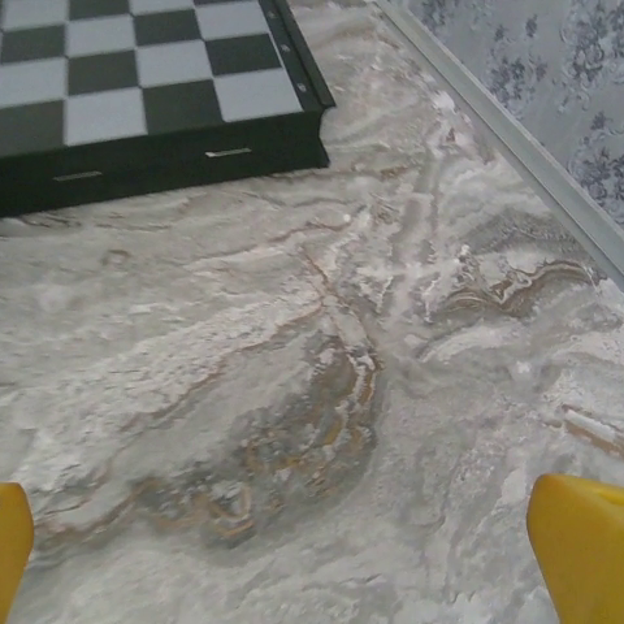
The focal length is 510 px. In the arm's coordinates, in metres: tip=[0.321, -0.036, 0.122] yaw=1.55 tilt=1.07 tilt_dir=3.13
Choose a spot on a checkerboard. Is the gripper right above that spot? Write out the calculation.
Checkerboard: pixel (79, 91)
Spot straight below the gripper: (288, 586)
Error right in the image ~ -0.105 m
Error up in the image ~ 0.233 m
Image right, in the arm's axes = (cos(yaw), sin(yaw)) = (cos(1.55), sin(1.55)) = (0.021, 1.000)
Image up, in the arm's axes = (-sin(yaw), cos(yaw)) = (-1.000, 0.021)
Move = error right * image right + error up * image up = -0.105 * (0.021, 1.000) + 0.233 * (-1.000, 0.021) = (-0.235, -0.100) m
Target = tip + move = (0.321, -0.036) + (-0.235, -0.100) = (0.086, -0.136) m
Length of the move = sqrt((-0.235)**2 + (-0.100)**2) = 0.255 m
Lined up (within 0.02 m)? 0.255 >= 0.02, so no
